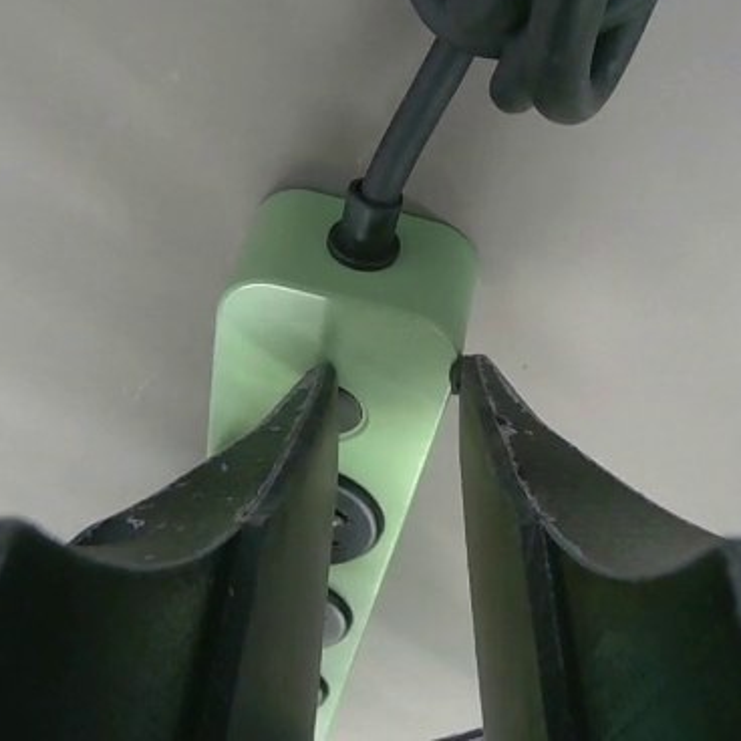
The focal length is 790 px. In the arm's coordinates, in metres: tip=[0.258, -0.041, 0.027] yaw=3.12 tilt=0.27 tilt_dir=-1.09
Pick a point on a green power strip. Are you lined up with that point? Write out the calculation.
Green power strip: pixel (294, 309)
Where the gripper would land: (398, 371)
Error right in the image ≈ -0.017 m
Error up in the image ≈ 0.019 m
Image right, in the arm's axes = (cos(yaw), sin(yaw)) = (cos(3.12), sin(3.12)) = (-1.000, 0.022)
Image up, in the arm's axes = (-sin(yaw), cos(yaw)) = (-0.022, -1.000)
Move = error right × image right + error up × image up = -0.017 × (-1.000, 0.022) + 0.019 × (-0.022, -1.000) = (0.017, -0.019) m
Target = tip + move = (0.258, -0.041) + (0.017, -0.019) = (0.275, -0.060) m
Distance to move = √(0.017² + (-0.019)²) = 0.025 m
Lined up (within 0.02 m)? 0.025 ≥ 0.02, so no
